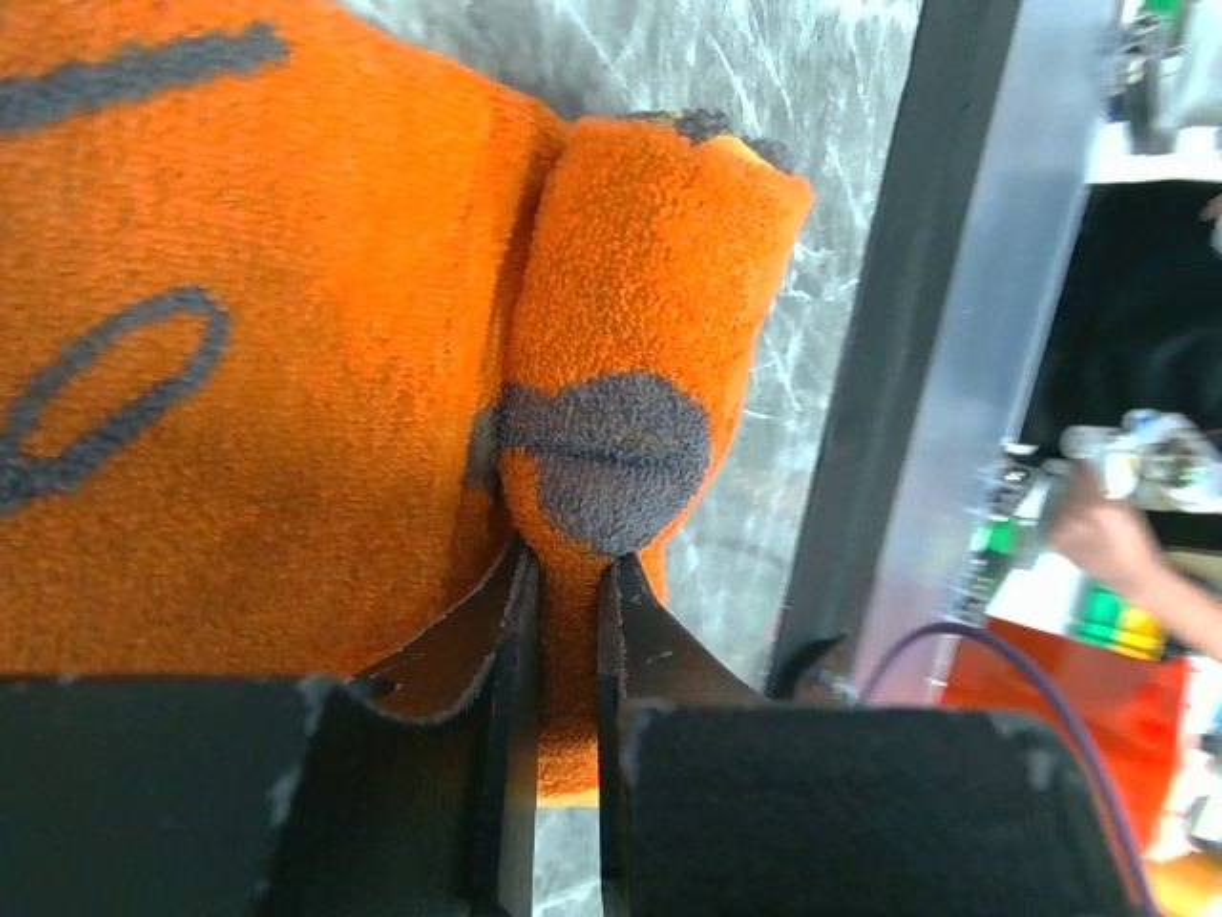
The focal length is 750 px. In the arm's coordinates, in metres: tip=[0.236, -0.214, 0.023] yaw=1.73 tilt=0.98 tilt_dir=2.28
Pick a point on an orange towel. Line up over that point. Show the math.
Orange towel: pixel (298, 285)
Where the gripper would land: (539, 534)
Offset right in the image: about -0.045 m
Offset up in the image: about 0.059 m
Image right, in the arm's axes = (cos(yaw), sin(yaw)) = (cos(1.73), sin(1.73)) = (-0.159, 0.987)
Image up, in the arm's axes = (-sin(yaw), cos(yaw)) = (-0.987, -0.159)
Move = offset right * image right + offset up * image up = -0.045 * (-0.159, 0.987) + 0.059 * (-0.987, -0.159) = (-0.051, -0.054) m
Target = tip + move = (0.236, -0.214) + (-0.051, -0.054) = (0.185, -0.268) m
Distance to move = sqrt((-0.051)^2 + (-0.054)^2) = 0.074 m
Lined up before moving (within 0.02 m)? 0.074 >= 0.02, so no
